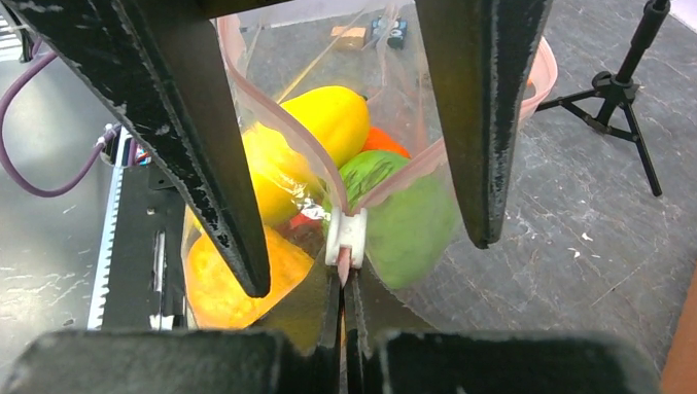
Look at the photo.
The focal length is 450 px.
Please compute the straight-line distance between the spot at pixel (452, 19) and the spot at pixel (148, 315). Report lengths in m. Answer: 0.403
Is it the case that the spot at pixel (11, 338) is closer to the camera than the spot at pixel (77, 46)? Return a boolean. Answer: false
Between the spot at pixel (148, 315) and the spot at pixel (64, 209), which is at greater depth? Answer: spot at pixel (64, 209)
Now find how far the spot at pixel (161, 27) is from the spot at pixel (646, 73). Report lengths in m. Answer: 0.694
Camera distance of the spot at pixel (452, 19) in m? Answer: 0.092
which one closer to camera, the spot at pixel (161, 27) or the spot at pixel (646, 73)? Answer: spot at pixel (161, 27)
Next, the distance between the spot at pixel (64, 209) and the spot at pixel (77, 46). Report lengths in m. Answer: 0.509
